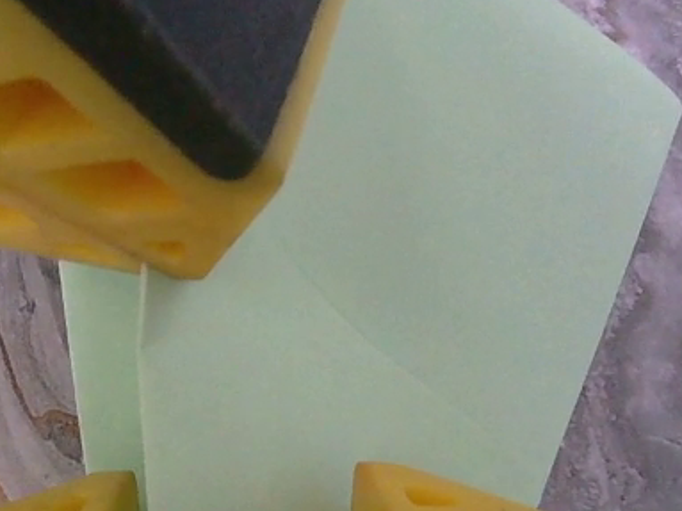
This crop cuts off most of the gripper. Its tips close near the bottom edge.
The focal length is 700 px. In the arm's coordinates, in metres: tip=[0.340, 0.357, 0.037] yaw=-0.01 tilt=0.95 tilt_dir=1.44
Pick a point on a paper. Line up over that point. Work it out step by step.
Paper: pixel (470, 203)
Spot straight below the gripper: (246, 503)
Gap right in the picture ≈ 0.044 m
Gap up in the picture ≈ 0.053 m
Picture right, in the arm's axes = (cos(yaw), sin(yaw)) = (cos(-0.01), sin(-0.01)) = (1.000, -0.010)
Picture up, in the arm's axes = (-sin(yaw), cos(yaw)) = (0.010, 1.000)
Move = gap right * picture right + gap up * picture up = 0.044 * (1.000, -0.010) + 0.053 * (0.010, 1.000) = (0.045, 0.053) m
New position = tip + move = (0.340, 0.357) + (0.045, 0.053) = (0.385, 0.410) m
Length of the move = sqrt(0.045^2 + 0.053^2) = 0.070 m
Lined up before moving (within 0.02 m)? 0.070 >= 0.02, so no
